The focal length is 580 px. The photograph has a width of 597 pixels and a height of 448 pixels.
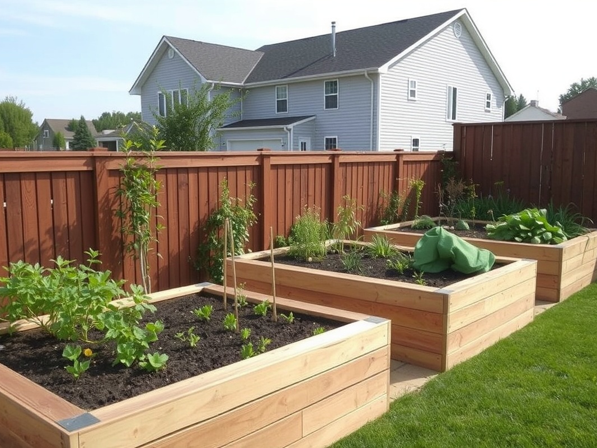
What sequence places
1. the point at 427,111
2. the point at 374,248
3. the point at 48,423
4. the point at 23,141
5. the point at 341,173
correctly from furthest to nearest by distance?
the point at 23,141
the point at 427,111
the point at 341,173
the point at 374,248
the point at 48,423

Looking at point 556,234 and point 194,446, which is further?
point 556,234

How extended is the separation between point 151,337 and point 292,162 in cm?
395

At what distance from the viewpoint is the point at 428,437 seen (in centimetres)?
307

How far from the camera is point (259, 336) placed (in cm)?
339

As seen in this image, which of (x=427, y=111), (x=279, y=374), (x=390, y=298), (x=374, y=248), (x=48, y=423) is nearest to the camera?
(x=48, y=423)

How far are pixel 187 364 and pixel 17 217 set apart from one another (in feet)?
6.78

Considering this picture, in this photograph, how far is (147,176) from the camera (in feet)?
15.9

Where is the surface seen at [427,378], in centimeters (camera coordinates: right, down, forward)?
(89, 107, 401)

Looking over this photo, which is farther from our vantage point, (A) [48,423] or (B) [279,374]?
(B) [279,374]

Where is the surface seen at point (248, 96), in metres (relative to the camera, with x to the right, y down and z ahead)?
(-2.02, -5.11, 23.24)

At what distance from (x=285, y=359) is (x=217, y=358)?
43 centimetres

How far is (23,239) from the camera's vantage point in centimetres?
421

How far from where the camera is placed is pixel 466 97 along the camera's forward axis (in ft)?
76.3

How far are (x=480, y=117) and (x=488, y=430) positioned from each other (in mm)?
22691

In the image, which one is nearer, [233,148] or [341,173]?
[341,173]

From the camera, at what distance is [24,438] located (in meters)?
2.26

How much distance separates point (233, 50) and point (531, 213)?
2021 cm

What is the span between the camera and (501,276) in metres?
4.71

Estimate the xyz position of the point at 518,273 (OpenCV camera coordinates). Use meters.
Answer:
(1.90, 0.43, 5.01)

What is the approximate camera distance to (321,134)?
20965 mm

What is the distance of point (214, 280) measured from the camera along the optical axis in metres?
5.75

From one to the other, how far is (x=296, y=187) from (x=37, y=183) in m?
3.15
